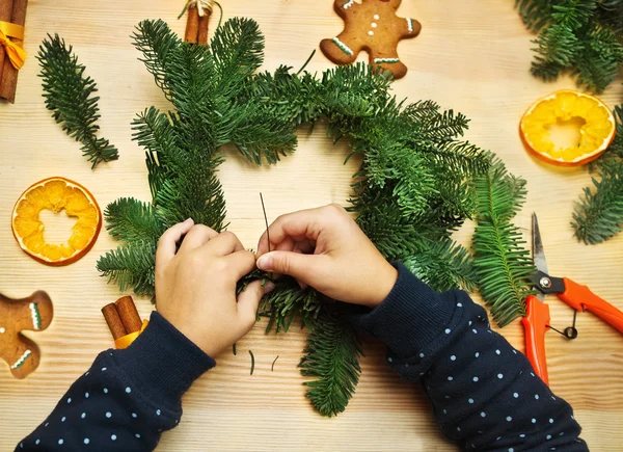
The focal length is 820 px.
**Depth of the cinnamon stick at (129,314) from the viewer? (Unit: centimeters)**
roughly 56.0 centimeters

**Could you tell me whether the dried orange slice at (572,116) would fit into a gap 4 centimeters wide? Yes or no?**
no

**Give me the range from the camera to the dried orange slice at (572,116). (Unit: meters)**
roughly 0.623 meters

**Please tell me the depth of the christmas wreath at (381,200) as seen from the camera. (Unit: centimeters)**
roughly 57.0 centimeters

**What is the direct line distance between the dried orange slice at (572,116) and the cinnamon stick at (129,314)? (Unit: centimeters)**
roughly 36.1 centimeters

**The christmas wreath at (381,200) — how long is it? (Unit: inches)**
roughly 11.4 inches

